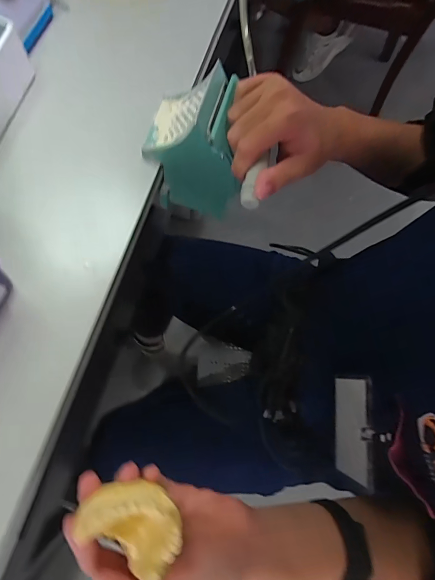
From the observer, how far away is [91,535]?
0.709ft

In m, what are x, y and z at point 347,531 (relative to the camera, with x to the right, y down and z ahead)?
(0.113, 0.216, 0.315)

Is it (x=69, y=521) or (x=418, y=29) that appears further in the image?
(x=418, y=29)

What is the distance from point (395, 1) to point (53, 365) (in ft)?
5.040

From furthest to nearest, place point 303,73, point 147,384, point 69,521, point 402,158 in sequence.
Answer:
point 303,73 → point 147,384 → point 402,158 → point 69,521

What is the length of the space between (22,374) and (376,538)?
378mm

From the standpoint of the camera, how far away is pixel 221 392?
668mm

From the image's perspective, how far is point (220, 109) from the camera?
1.128ft

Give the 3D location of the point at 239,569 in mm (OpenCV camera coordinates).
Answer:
(15, 200, 246)

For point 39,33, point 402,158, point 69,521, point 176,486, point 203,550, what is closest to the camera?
point 69,521

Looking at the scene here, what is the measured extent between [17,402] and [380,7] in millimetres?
1585

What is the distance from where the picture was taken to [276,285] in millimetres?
657

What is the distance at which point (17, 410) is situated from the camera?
12.57 inches

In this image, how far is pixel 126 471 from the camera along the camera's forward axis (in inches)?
9.60

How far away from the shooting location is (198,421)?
630mm

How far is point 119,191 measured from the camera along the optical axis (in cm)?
85.4

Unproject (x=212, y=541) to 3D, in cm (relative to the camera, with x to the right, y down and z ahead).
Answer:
(-0.4, 18.8, 25.5)

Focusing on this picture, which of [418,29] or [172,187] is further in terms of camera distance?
[418,29]

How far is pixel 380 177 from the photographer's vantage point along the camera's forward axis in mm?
422

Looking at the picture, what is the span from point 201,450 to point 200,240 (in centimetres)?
39.9

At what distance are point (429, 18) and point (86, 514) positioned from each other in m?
1.545

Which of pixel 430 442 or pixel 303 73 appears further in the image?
pixel 303 73

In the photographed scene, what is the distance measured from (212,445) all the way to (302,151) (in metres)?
0.500
